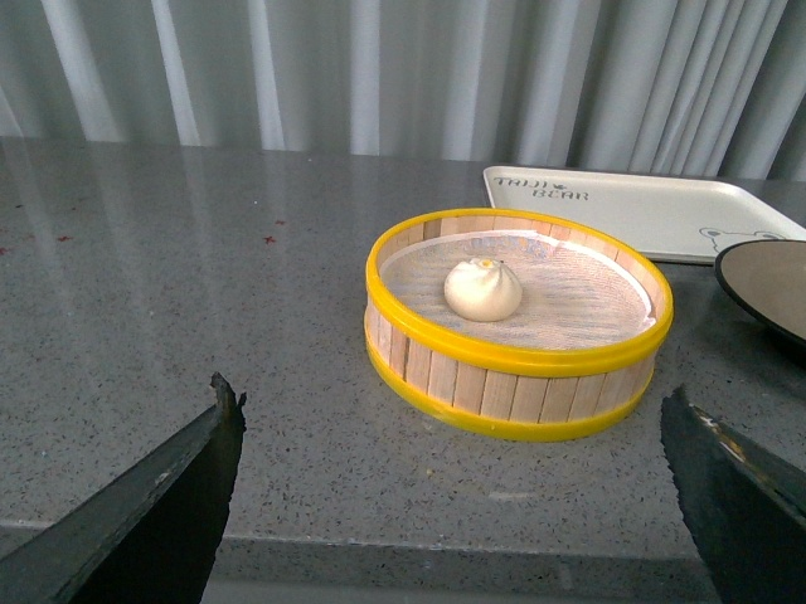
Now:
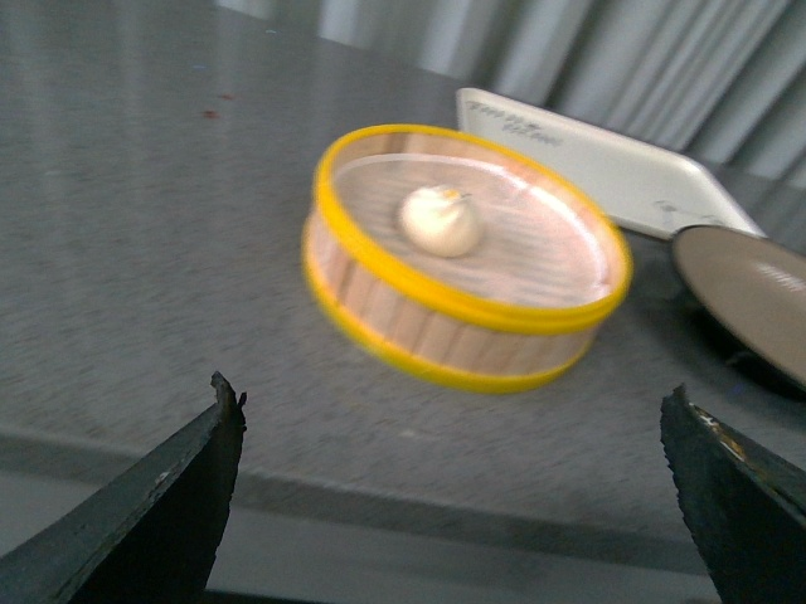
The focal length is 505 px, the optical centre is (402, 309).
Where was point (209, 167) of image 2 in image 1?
[274, 284]
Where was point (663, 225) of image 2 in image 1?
[708, 251]
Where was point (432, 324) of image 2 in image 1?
[488, 382]
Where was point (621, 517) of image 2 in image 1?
hidden
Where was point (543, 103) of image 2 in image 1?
[565, 164]
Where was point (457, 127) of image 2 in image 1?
[487, 203]
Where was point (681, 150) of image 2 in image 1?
[714, 176]
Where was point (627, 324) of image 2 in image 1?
[691, 352]
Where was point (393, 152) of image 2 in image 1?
[430, 238]
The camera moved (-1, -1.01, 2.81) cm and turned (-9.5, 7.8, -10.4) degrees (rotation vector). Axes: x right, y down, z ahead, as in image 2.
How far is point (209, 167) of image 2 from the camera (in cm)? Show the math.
Same point in image 1: (274, 284)
Lens distortion: small
Without the rotation = (274, 284) rotated by (9.5, -7.8, 10.4) degrees = (209, 165)
Parallax in y = 165 - 167 = -2 px, too small to triangulate
Depth ≈ 40.2 cm
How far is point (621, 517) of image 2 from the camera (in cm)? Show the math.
Same point in image 1: hidden, so can't triangulate
Depth ≈ 26.6 cm
